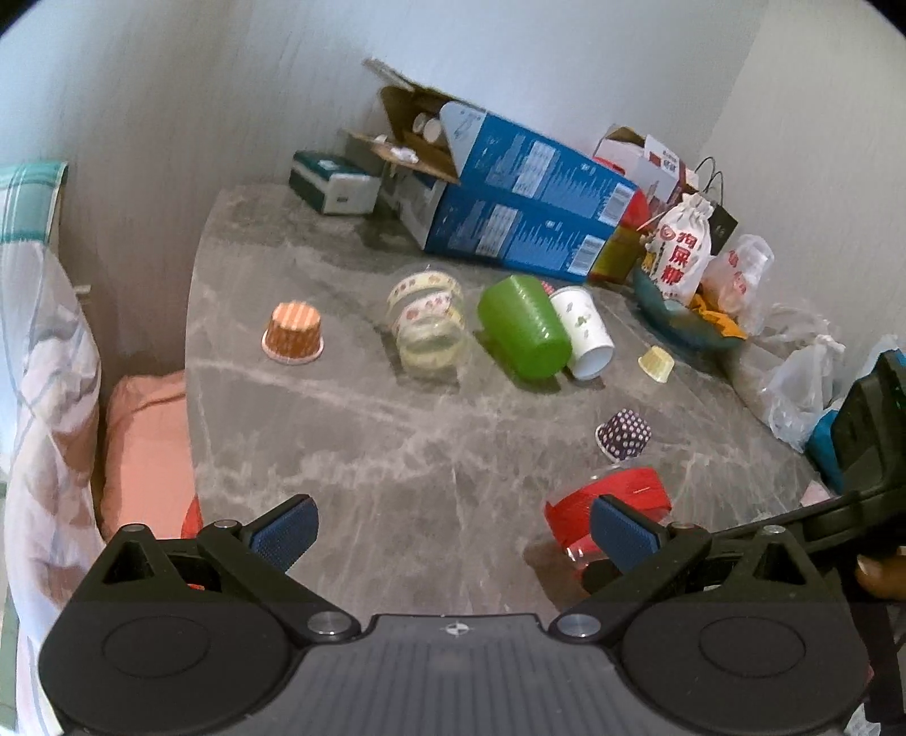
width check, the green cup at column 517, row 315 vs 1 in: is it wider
Yes
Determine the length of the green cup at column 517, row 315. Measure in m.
0.098 m
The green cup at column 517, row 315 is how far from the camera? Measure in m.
0.364 m
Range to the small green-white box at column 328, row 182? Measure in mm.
494 mm
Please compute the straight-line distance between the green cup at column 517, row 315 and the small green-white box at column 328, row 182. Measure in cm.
33.8 cm
